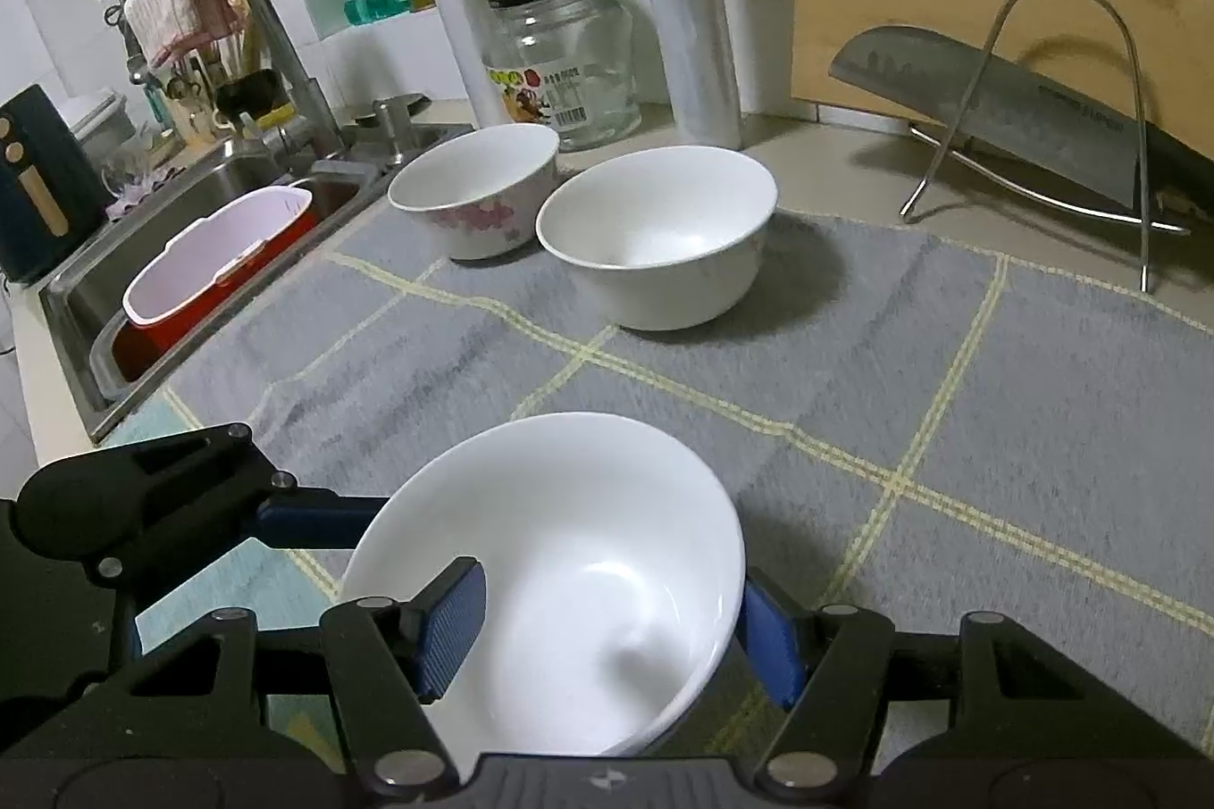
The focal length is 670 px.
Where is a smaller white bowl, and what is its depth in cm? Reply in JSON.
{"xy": [474, 173], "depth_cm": 41.6}
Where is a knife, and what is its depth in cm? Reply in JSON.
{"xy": [1025, 112], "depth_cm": 25.3}
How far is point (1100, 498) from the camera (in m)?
0.195
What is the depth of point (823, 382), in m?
0.264
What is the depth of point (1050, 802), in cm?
4.3
